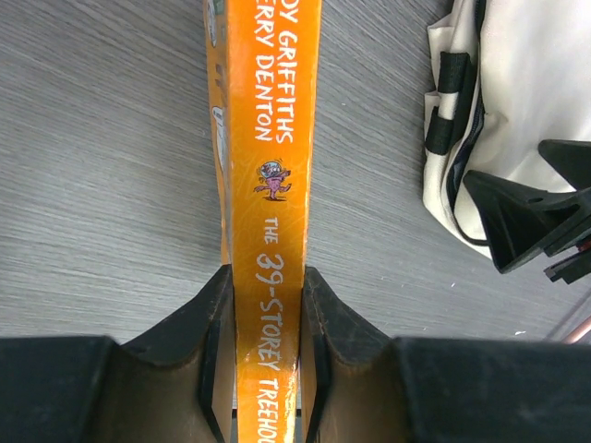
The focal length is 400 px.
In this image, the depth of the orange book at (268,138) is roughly 9.9 cm.
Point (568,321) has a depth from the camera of 67.9 cm.
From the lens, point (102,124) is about 21.6 cm away.
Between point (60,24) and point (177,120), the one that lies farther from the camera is point (177,120).
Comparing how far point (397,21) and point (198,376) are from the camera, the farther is point (397,21).
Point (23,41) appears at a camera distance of 18.2 cm.
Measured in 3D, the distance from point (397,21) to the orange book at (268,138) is 22.2 cm.
